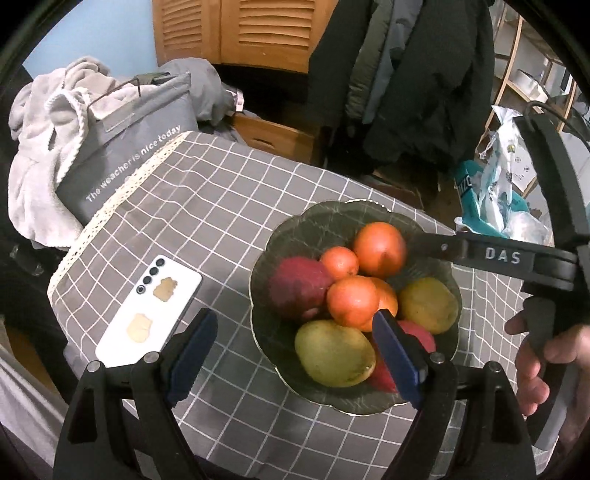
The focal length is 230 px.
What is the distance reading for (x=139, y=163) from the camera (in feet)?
1.04

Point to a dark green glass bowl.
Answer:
(324,210)

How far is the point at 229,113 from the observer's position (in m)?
0.70

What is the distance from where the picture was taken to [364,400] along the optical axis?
0.17m

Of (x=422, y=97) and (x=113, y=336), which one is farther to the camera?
(x=422, y=97)

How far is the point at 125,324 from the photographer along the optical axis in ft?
0.63

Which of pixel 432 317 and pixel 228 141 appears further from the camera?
pixel 228 141

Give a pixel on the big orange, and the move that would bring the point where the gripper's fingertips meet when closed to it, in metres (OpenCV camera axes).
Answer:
(379, 248), offset (0.094, -0.036, 0.104)

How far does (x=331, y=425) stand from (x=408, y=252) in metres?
0.21

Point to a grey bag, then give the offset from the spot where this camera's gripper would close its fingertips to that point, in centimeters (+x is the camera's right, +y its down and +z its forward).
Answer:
(125,136), offset (-28.5, -22.6, 13.8)

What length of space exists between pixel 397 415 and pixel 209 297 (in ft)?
0.86

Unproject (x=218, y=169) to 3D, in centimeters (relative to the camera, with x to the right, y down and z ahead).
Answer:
(-12.3, -13.1, 34.0)

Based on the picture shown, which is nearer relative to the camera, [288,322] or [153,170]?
[288,322]

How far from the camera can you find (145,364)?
6.1 cm

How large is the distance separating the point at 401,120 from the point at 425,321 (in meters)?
0.42

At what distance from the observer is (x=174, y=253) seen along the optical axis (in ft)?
0.88

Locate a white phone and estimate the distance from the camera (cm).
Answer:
(151, 306), 21.6 cm

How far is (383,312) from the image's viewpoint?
99 mm

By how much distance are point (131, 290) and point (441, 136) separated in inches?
28.29

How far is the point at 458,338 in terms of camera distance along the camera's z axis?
0.19 m

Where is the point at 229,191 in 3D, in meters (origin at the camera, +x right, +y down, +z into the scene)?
(-0.097, -0.088, 0.326)
